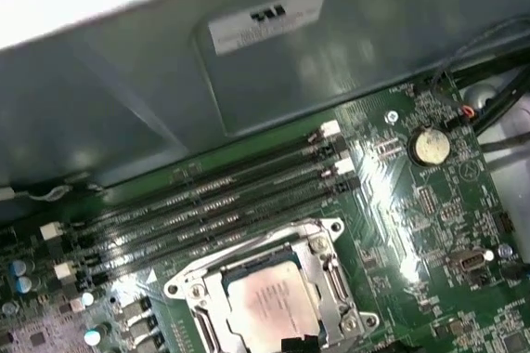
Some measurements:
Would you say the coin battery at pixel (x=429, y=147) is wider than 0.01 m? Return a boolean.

True

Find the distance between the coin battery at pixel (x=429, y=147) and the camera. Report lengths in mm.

203 mm

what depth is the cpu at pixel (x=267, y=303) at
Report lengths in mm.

192 mm

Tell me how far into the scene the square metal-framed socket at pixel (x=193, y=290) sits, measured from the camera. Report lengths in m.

0.193 m

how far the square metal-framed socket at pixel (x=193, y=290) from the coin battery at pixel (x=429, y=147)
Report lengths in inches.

5.9 in

